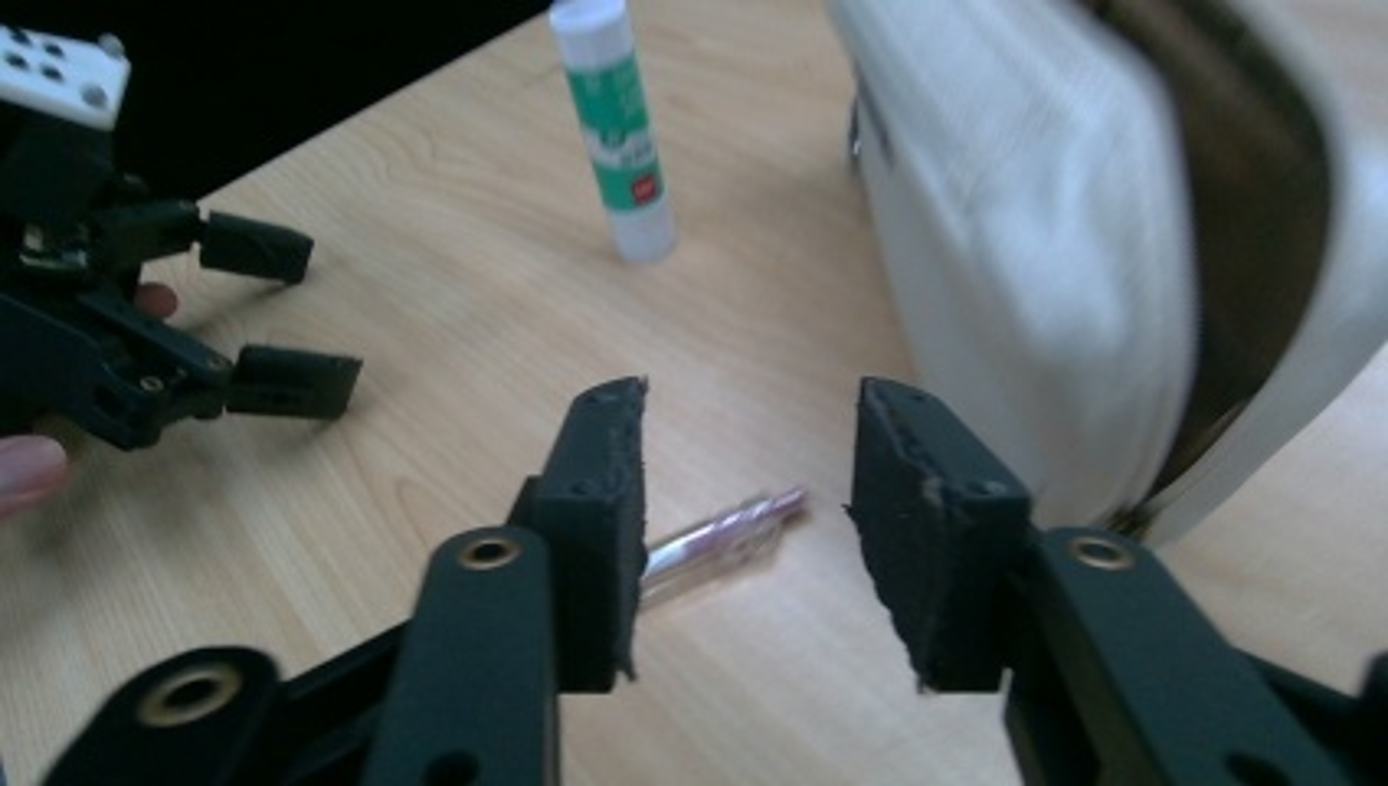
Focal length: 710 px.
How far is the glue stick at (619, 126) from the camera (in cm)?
24.7
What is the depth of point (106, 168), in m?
0.210
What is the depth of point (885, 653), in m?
0.178
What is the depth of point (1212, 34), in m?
0.149
